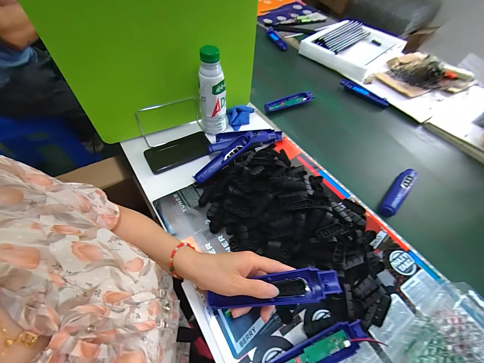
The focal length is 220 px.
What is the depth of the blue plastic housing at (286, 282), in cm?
29.1
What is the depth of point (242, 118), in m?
0.582
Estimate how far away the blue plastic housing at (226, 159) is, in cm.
49.3
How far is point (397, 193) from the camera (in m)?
0.490
